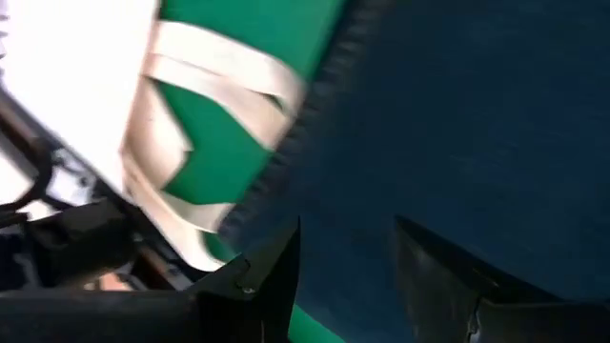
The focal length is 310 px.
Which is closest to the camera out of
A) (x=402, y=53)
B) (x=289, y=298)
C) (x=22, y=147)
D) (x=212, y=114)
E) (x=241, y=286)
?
(x=241, y=286)

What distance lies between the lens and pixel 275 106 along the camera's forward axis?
185mm

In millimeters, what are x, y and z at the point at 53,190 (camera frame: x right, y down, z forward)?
(-232, 14, 279)

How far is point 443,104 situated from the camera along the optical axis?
0.495 ft

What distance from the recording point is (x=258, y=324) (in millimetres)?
58

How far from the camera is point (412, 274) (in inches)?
3.18

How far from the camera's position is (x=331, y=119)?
0.172 meters

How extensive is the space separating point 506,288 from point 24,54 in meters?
0.377

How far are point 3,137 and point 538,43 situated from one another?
0.460 metres

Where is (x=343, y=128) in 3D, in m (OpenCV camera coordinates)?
(0.020, -0.026, 0.170)

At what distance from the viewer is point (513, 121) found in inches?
5.66

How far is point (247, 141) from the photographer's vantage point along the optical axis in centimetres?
20.5

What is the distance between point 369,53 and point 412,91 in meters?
0.029

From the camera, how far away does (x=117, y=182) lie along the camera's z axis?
0.254 meters

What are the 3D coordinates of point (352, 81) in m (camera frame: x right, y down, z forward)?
(0.023, -0.049, 0.163)

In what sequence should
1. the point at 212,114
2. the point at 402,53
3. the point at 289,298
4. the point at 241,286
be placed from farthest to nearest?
1. the point at 212,114
2. the point at 402,53
3. the point at 289,298
4. the point at 241,286

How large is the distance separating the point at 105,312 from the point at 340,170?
0.488 ft

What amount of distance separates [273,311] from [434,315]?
0.120ft

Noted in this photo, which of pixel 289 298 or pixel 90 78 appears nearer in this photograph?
pixel 289 298

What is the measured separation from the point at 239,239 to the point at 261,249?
0.144 m

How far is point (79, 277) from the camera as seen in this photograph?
0.724 feet

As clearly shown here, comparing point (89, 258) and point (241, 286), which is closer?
point (241, 286)

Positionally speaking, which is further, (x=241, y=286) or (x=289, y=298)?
(x=289, y=298)
